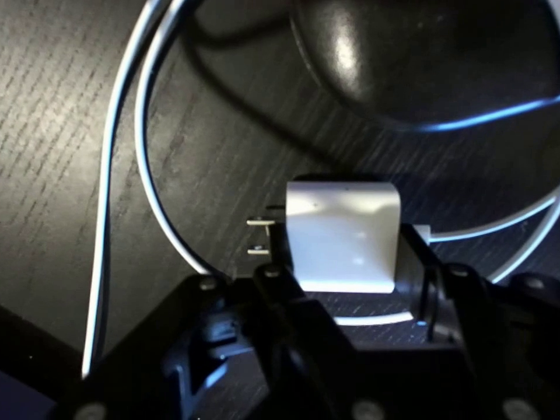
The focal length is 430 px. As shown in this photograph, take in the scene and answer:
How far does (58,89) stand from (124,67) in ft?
0.100

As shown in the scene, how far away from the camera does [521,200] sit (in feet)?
0.595

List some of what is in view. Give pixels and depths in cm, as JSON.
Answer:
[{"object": "black table", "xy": [17, 134], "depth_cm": 18.1}, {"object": "white charger", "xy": [344, 233], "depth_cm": 15.9}]

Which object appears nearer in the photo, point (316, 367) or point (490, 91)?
point (316, 367)

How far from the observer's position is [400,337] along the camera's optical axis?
20.3 centimetres

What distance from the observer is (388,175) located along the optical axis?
0.180 metres

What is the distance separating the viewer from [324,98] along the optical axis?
0.566 ft

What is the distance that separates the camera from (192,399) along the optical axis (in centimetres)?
10.4

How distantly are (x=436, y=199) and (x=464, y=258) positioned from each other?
0.030 metres

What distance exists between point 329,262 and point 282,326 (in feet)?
0.229

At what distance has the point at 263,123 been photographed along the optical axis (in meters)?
0.176

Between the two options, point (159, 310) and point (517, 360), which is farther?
point (159, 310)

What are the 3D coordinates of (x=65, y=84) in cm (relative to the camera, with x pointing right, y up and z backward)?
(-8.9, 5.2, -17.4)

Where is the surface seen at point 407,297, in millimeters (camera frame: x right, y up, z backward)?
(45, -31, -154)

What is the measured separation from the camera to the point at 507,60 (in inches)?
5.33

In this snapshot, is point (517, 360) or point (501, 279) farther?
point (501, 279)

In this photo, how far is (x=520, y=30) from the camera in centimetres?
13.4

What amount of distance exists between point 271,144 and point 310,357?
110 mm
